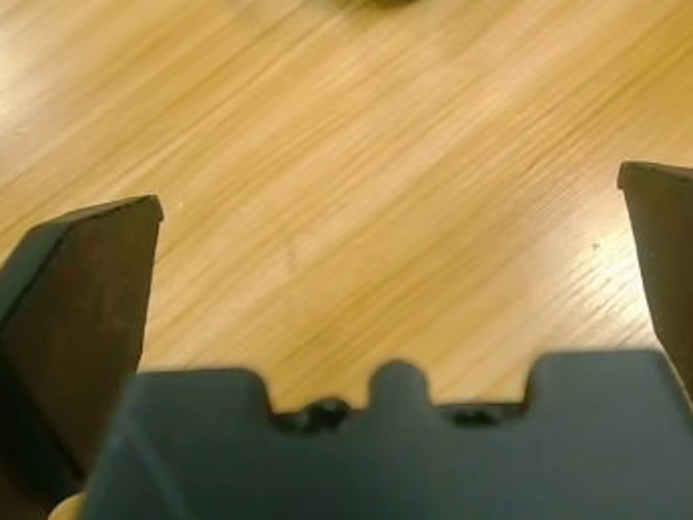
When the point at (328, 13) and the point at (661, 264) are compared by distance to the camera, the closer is the point at (661, 264).
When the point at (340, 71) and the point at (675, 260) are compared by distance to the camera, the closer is the point at (675, 260).
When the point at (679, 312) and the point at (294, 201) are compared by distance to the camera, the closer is the point at (679, 312).
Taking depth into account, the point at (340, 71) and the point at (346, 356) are 0.142 m apart.
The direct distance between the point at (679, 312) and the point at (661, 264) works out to 0.010 m.
